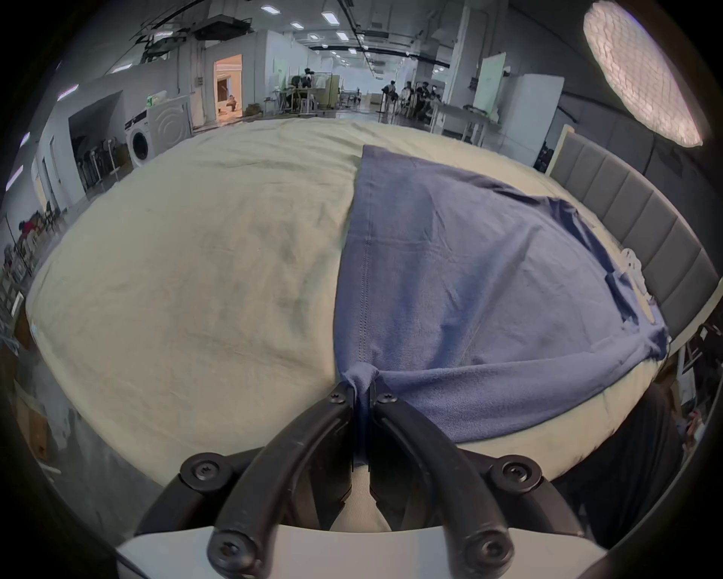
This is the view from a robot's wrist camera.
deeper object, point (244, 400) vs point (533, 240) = Point (533, 240)
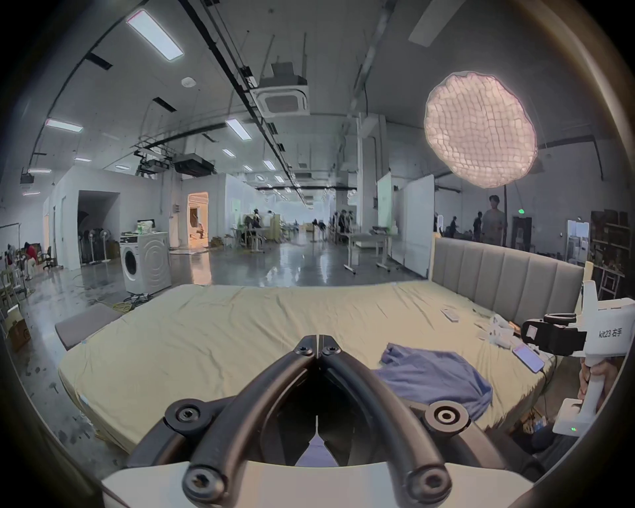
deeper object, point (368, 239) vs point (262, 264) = Point (262, 264)
